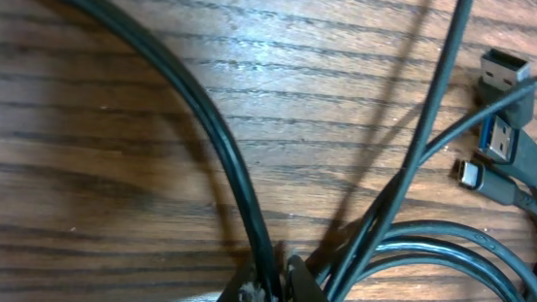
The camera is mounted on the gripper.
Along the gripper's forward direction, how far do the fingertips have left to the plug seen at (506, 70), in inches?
1.2
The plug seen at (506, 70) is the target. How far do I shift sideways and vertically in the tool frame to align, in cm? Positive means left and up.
(-7.3, 5.4)
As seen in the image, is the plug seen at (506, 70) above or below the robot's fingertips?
above
